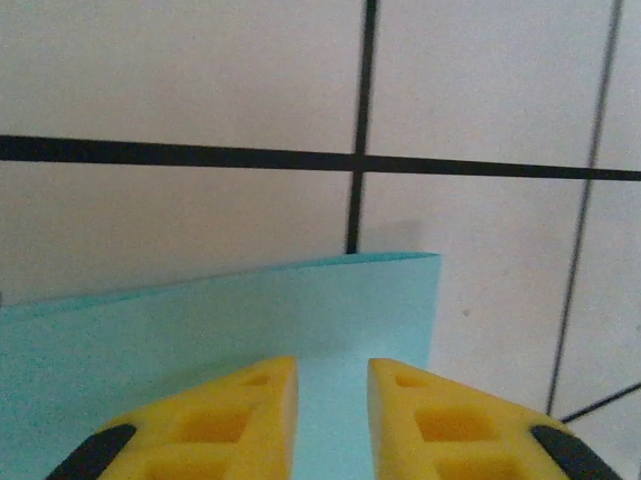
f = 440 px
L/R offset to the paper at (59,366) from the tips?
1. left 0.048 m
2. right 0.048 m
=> 1. left 0.048 m
